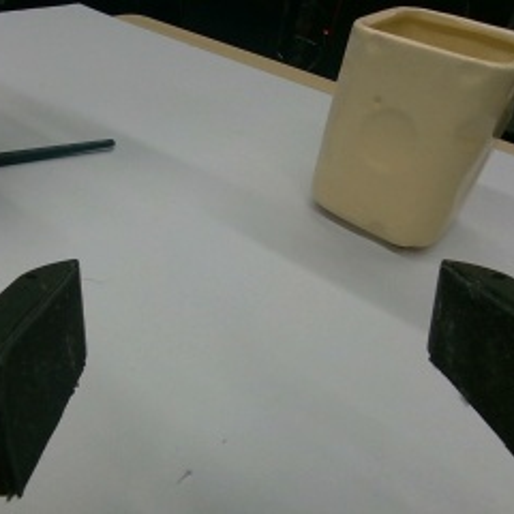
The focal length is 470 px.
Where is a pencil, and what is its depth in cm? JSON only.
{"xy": [43, 150], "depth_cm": 31.0}
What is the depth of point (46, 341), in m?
0.077
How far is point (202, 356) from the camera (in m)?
0.201
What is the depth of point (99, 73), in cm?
43.7
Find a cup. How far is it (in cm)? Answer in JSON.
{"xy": [416, 121], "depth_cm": 22.5}
